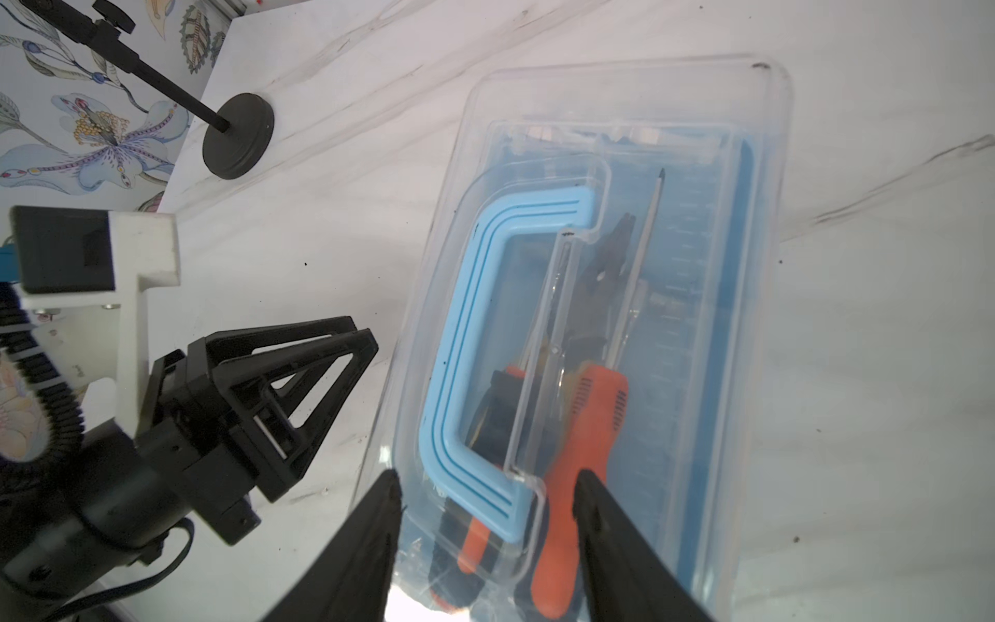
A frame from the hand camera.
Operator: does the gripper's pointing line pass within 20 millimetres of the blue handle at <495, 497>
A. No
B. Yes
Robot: A
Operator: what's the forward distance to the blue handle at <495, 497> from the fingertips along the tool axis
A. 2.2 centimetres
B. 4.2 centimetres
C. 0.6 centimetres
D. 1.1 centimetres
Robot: A
